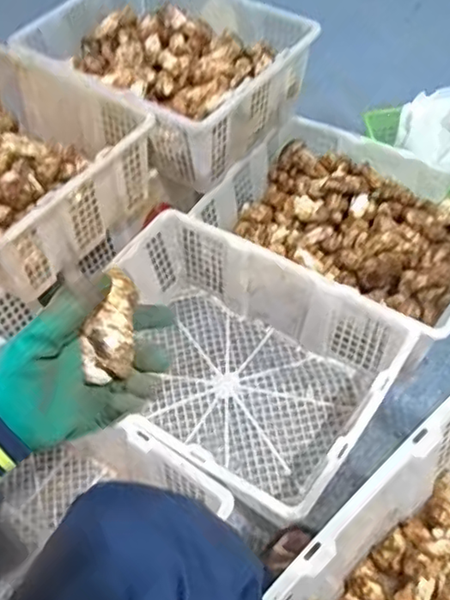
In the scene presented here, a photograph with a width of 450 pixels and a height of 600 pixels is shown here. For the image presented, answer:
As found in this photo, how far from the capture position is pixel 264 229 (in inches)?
42.97

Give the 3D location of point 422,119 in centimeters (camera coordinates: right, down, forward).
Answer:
(39.1, -35.5, 123.1)

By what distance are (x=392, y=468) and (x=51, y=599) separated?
346mm

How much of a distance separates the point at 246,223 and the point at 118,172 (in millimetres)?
276

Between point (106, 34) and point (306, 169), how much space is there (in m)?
0.452

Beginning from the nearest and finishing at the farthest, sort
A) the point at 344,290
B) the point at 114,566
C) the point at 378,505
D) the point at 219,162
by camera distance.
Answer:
the point at 114,566 → the point at 378,505 → the point at 344,290 → the point at 219,162

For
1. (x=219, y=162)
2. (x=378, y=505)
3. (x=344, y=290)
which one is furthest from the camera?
(x=219, y=162)

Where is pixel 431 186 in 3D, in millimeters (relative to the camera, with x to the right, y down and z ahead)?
(372, -203, 1111)

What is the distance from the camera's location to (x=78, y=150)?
1.044 m

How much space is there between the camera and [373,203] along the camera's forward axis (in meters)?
1.075

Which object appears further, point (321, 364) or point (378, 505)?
point (321, 364)

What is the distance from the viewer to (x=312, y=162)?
3.726 ft

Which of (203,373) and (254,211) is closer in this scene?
(203,373)

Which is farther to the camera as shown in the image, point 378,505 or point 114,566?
point 378,505

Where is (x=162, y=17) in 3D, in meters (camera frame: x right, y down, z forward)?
(-0.118, -0.525, 1.152)

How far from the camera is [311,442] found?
92.7 cm

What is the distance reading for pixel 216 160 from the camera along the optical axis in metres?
1.017

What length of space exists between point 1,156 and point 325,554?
830 mm

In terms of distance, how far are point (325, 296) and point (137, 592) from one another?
0.612 meters

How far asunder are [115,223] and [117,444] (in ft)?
1.321

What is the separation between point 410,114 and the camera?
1.233 metres

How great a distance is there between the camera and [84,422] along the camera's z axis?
40.8cm

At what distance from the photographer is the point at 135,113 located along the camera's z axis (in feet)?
3.149
